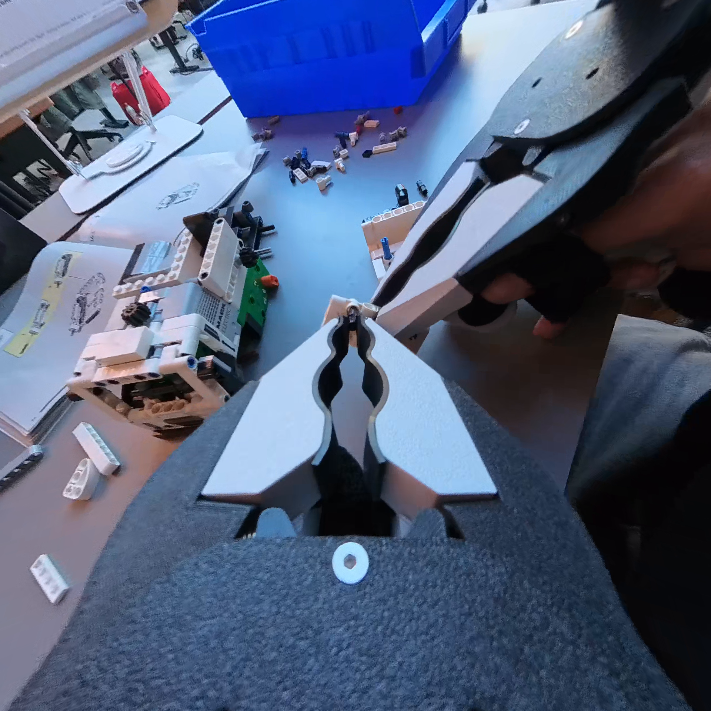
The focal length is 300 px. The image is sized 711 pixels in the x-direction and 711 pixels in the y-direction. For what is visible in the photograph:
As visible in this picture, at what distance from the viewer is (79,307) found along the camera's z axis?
0.928 ft

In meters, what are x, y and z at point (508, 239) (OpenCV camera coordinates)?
(0.052, -0.040, 0.102)

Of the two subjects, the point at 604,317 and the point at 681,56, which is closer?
the point at 681,56

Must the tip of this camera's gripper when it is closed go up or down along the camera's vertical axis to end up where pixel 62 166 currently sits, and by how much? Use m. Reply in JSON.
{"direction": "up", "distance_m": 0.932}

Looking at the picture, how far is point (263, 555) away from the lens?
0.166 feet

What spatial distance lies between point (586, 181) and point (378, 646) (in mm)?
121

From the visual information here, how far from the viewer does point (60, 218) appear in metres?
0.431

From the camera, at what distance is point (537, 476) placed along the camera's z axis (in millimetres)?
68

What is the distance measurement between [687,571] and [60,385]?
0.438 meters

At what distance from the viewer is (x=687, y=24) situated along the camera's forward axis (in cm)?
7.7

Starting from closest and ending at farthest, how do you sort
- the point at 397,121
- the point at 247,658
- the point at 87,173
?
the point at 247,658 → the point at 397,121 → the point at 87,173

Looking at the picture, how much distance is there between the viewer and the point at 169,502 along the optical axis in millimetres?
62

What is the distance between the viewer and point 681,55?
0.082 metres

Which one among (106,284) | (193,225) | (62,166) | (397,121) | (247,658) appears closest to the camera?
(247,658)

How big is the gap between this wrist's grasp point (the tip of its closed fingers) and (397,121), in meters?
0.305

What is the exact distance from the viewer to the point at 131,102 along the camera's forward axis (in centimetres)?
297.1

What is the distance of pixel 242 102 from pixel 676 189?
1.680 feet

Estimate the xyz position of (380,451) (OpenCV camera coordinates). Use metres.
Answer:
(0.006, 0.024, 0.073)

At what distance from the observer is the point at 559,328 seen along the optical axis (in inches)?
6.49

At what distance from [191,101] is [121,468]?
0.666 m

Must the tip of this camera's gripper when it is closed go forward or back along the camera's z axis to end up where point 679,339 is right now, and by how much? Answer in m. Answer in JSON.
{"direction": "forward", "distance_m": 0.136}

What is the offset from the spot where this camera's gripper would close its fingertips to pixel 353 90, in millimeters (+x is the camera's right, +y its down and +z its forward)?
(-2, -294, 194)

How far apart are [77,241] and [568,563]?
1.723 feet

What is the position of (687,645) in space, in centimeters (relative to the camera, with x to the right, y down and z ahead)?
(15.9, 13.9, 14.3)

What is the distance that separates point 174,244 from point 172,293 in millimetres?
160

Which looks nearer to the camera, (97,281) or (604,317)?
(604,317)
